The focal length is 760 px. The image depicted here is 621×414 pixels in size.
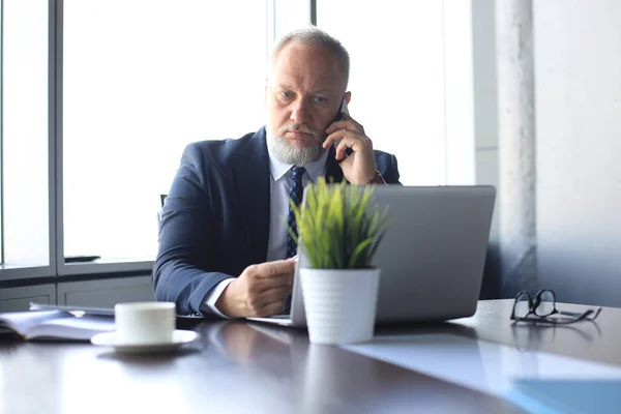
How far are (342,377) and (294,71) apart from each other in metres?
1.50

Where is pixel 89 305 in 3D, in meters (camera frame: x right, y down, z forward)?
(-1.00, 0.45, 3.45)

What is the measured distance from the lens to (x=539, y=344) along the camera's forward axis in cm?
131

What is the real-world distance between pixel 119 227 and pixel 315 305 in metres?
2.61

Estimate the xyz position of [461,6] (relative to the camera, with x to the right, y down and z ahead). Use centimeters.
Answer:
(85, -113, 430)

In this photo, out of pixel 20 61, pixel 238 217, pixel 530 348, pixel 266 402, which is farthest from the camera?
pixel 20 61

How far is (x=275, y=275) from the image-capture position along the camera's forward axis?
62.5 inches

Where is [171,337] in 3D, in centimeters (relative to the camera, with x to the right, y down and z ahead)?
(-24, 22, 129)

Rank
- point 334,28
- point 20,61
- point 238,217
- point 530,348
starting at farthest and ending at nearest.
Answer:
point 334,28, point 20,61, point 238,217, point 530,348

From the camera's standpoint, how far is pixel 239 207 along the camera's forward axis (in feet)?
7.59

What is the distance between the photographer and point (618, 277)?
3645mm

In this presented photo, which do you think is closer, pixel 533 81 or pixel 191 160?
pixel 191 160

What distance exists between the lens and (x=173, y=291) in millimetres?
1872

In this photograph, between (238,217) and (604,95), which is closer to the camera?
(238,217)

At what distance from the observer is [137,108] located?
12.4 ft

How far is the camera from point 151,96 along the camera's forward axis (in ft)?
12.6

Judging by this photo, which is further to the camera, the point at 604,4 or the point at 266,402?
the point at 604,4

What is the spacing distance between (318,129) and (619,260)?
6.39 feet

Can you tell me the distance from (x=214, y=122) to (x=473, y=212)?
2.87 metres

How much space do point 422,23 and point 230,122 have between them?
4.29 feet

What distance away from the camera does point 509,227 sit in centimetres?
405

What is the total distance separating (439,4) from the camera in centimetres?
444

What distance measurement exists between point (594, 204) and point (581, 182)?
4.9 inches
